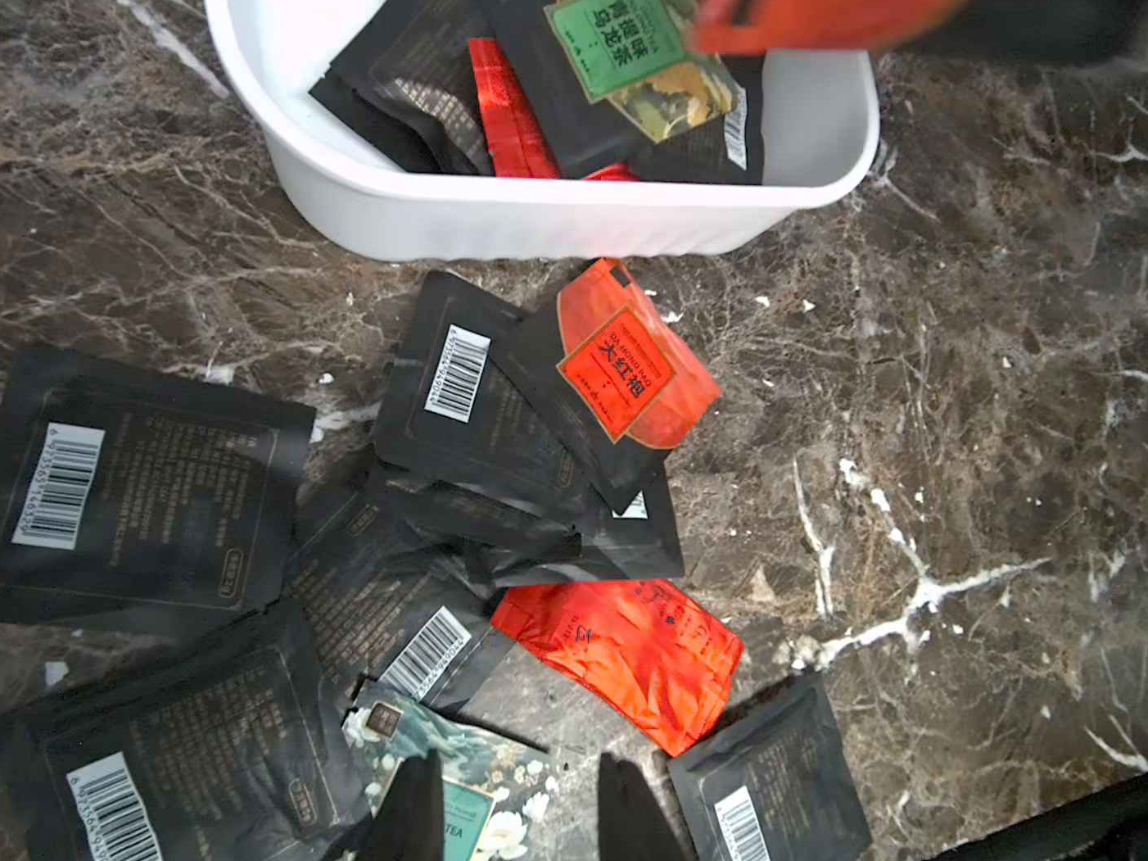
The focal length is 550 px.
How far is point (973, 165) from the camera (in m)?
0.348
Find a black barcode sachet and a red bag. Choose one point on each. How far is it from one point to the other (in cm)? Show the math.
Black barcode sachet: at (458, 375), depth ≈ 20.3 cm
Red bag: at (627, 638), depth ≈ 21.1 cm
Gap in the image plane ≈ 11.2 cm
Depth gap = 21.1 - 20.3 = 0.8 cm
Total distance = √(gap in the image plane² + depth gap²) = √(11.2² + 0.8²) = 11.2 cm
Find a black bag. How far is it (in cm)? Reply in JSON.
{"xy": [125, 518], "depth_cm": 17.2}
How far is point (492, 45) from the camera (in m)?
0.205
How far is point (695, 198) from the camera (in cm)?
18.9
